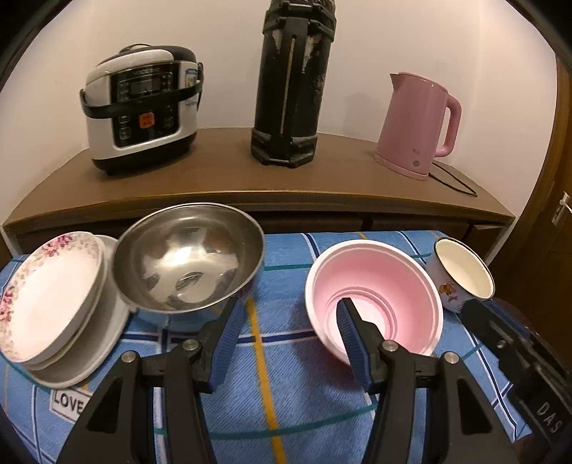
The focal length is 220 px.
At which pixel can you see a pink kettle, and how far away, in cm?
(418, 121), 34.1 cm

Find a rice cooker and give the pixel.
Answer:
(143,107)

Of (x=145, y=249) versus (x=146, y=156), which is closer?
(x=145, y=249)

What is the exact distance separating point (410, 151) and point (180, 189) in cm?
43.1

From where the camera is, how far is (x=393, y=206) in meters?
0.314

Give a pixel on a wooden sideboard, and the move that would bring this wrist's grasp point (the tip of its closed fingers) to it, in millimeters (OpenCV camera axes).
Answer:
[232, 178], offset (-73, -123, 145)

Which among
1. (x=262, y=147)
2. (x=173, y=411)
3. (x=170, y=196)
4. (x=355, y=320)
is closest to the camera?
(x=173, y=411)

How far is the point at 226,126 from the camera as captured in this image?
534 millimetres

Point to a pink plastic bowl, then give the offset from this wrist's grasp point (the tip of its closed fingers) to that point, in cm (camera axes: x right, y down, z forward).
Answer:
[372, 286], offset (8.3, 0.5, 7.2)

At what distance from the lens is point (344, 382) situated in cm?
14.6

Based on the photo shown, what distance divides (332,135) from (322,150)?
211 mm

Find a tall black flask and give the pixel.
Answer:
(290, 89)

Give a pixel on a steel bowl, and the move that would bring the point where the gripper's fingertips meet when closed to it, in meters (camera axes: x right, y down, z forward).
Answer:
(186, 257), offset (-0.093, -0.024, 0.057)

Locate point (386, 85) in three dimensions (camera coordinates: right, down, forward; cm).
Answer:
(31.4, -51.1, 51.1)

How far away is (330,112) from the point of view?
0.562 metres

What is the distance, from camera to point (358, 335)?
8.5 cm

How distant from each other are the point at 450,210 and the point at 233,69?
0.618 m

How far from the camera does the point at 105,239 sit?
0.685 feet

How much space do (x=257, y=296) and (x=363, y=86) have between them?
2.197 ft

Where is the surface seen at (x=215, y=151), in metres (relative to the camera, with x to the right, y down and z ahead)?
(-0.131, -0.170, 0.357)

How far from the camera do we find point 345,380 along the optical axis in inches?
5.83

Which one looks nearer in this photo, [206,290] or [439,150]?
[206,290]

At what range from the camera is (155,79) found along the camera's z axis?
195 mm
